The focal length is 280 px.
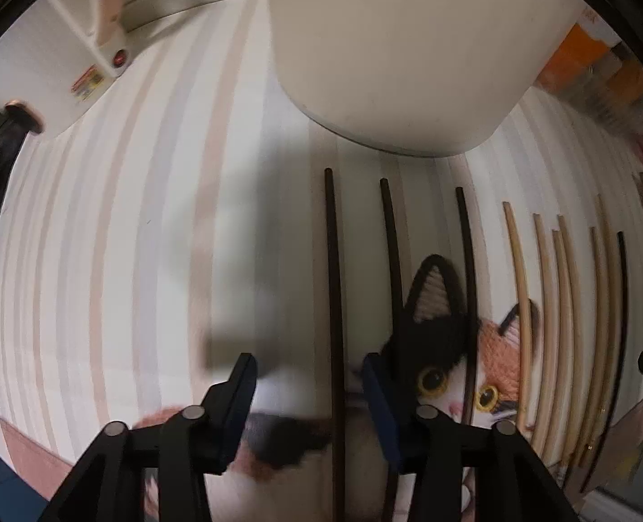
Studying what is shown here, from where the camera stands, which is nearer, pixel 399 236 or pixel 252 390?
pixel 252 390

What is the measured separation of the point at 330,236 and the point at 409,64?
3.18 inches

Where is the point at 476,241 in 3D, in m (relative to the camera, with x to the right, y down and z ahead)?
(0.078, -0.011, 0.124)

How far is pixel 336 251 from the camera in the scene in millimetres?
122

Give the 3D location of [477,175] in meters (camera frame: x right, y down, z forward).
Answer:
(0.087, -0.049, 0.131)

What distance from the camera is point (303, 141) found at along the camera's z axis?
0.133 m

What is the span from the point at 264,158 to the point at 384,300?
90 mm

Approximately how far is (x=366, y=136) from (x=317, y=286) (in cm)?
7.7

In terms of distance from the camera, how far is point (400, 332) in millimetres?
115

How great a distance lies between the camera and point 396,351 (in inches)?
4.47

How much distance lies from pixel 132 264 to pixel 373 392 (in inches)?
5.16

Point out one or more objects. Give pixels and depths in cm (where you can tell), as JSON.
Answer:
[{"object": "striped mat", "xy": [125, 251], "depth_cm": 12.2}, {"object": "kettle", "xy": [94, 34]}, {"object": "cream utensil holder", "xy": [396, 48]}]

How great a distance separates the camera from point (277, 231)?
0.124m

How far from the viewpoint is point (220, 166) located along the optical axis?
13.1cm

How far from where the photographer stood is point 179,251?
0.122 m

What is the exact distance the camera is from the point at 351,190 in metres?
0.128

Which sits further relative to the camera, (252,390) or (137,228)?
(137,228)
